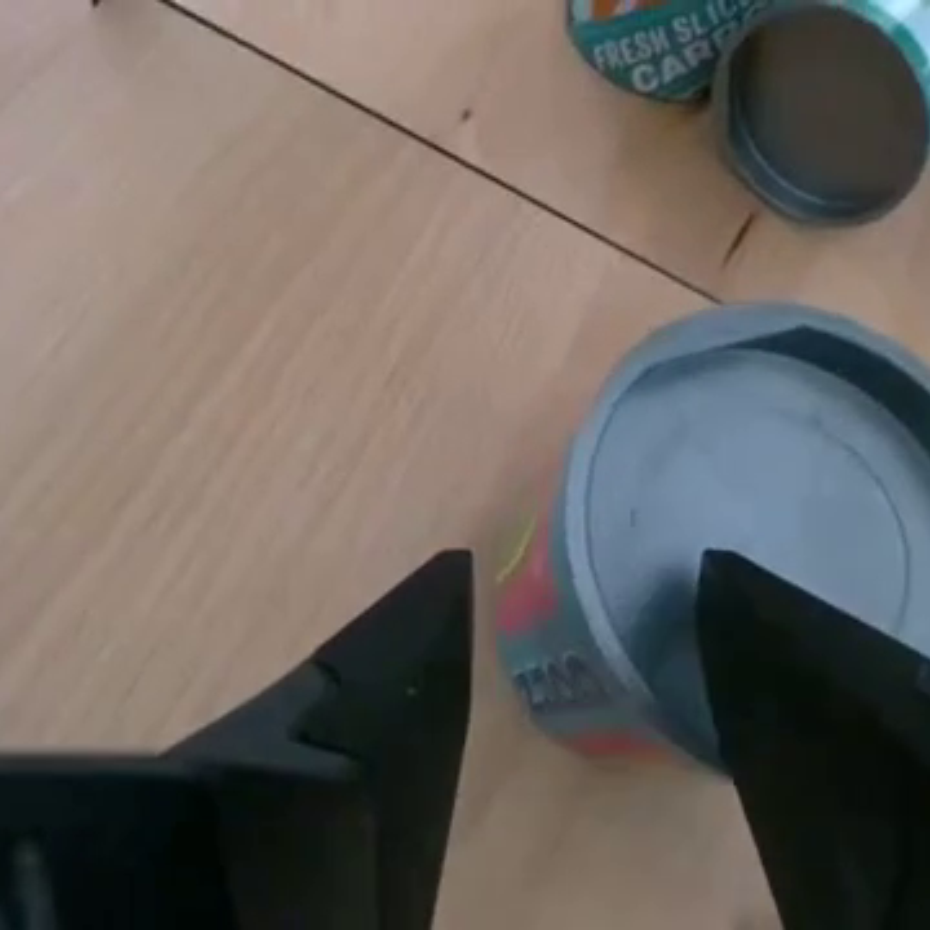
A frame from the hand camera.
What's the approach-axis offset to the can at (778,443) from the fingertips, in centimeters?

around 1.3 centimeters

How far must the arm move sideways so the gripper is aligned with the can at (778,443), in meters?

right 0.028 meters

